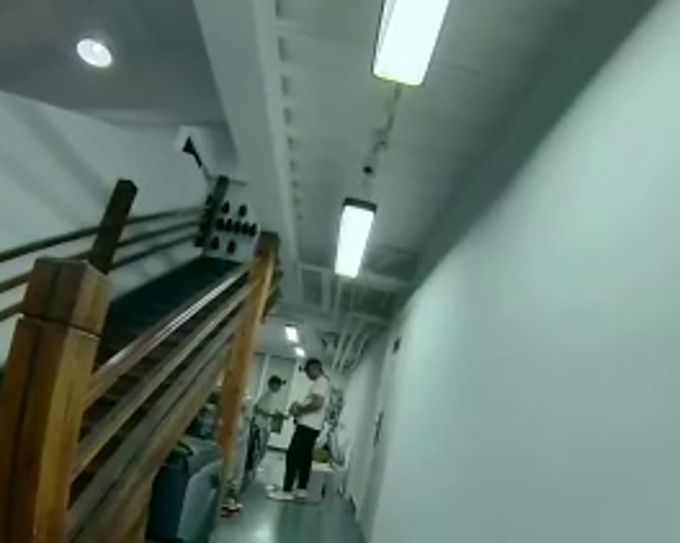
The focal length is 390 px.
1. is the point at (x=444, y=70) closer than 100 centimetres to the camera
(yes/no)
No.
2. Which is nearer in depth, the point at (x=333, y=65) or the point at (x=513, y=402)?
Comparing the point at (x=333, y=65) with the point at (x=513, y=402), the nearer to the camera is the point at (x=513, y=402).
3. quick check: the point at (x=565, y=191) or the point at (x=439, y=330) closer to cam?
When the point at (x=565, y=191) and the point at (x=439, y=330) are compared by distance to the camera, the closer is the point at (x=565, y=191).
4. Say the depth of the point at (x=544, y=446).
The distance between the lens and the point at (x=544, y=446) is 84 centimetres.
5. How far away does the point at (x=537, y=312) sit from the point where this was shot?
The camera sees the point at (x=537, y=312) at a depth of 112 centimetres.
